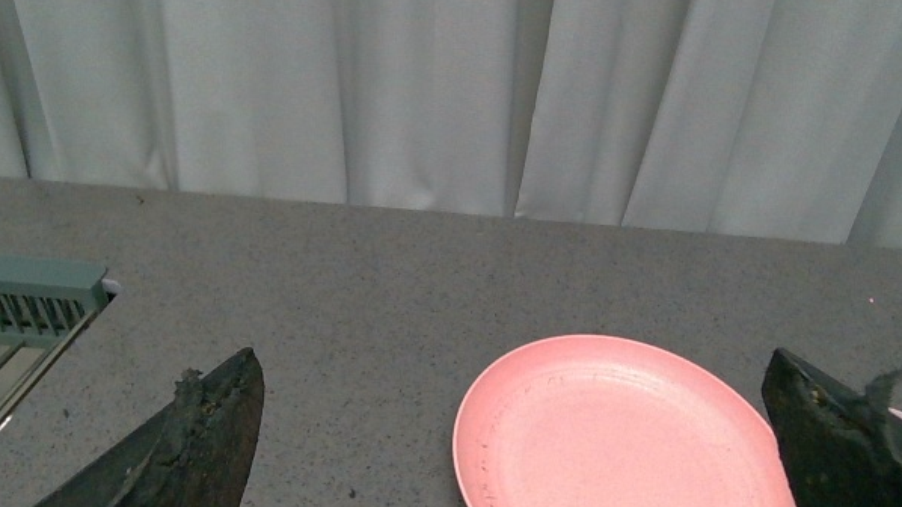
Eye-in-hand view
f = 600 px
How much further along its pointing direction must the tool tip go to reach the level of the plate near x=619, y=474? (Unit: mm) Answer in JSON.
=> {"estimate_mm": 201}
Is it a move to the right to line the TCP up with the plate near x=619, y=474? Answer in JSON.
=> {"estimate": true}
